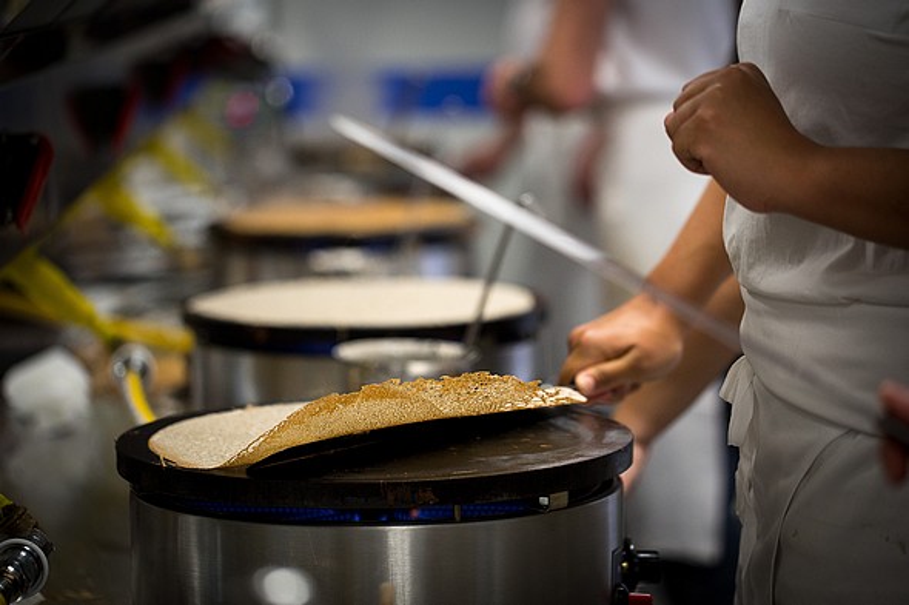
the round crepe griddle seen at (399, 465) depth from viewpoint ... 1.63 m.
estimated 3D distance, pixel (809, 40) to the crepe seen at (345, 416) ... 0.49 m.
the crepe seen at (345, 416) depth value ... 1.63 m.
sensor-to-pixel (860, 417) distance ... 1.67 m.
3D distance between pixel (459, 514) and the round crepe griddle seen at (399, 465) ... 0.06 m.
direct distance pixel (210, 487)–pixel (860, 417) ... 0.52 m.
